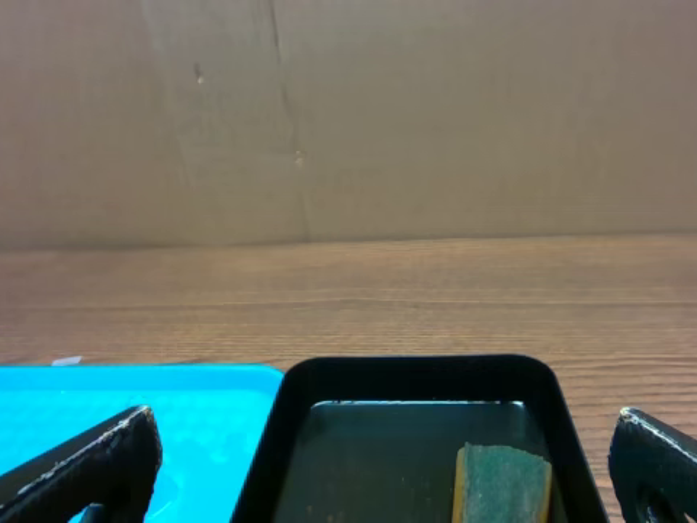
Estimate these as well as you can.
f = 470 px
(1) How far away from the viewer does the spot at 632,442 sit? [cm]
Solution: about 8.4cm
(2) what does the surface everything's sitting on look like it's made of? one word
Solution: wood
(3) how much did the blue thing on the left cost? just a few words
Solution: can't tell from the photo
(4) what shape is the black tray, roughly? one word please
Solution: rectangular
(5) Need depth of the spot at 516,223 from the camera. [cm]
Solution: about 60.4cm
